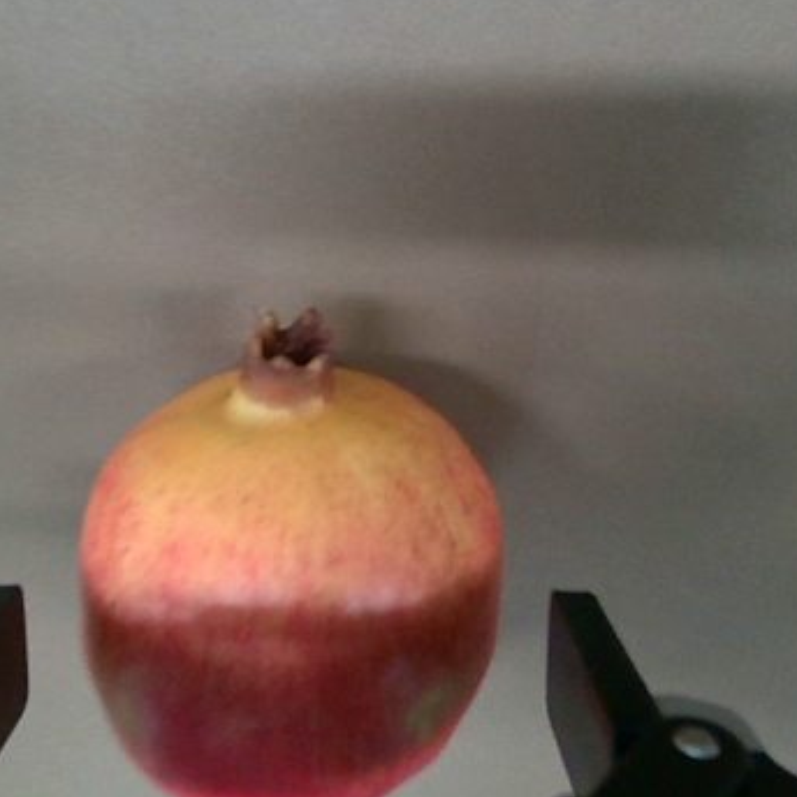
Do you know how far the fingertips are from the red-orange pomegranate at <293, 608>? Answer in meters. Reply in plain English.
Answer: From the end effector fingertips to the red-orange pomegranate at <293, 608> it is 0.039 m.
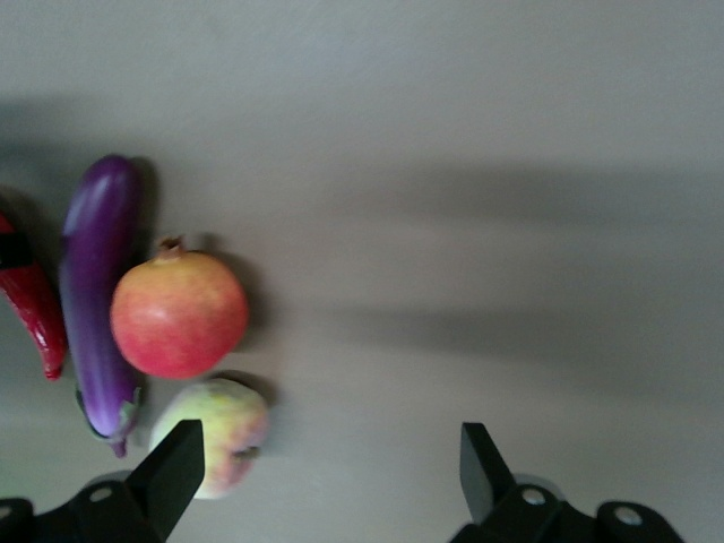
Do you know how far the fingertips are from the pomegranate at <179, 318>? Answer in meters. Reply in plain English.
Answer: From the end effector fingertips to the pomegranate at <179, 318> it is 0.124 m.
